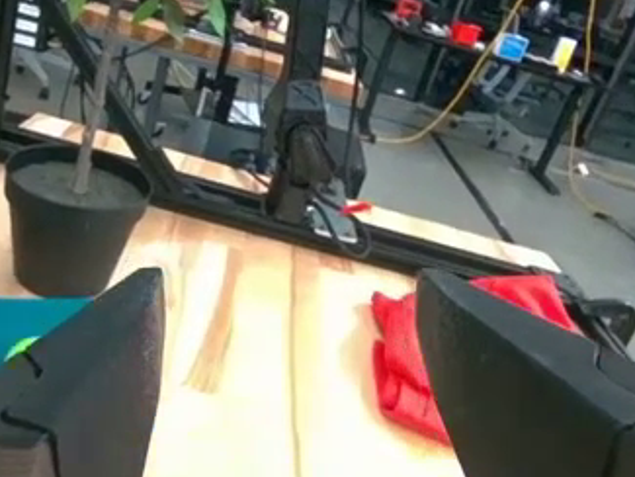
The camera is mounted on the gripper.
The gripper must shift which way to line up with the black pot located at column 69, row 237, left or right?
left
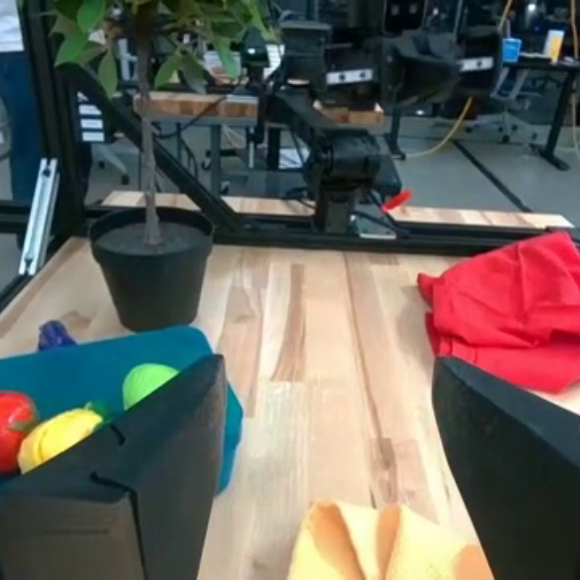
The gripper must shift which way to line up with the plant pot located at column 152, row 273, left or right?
left
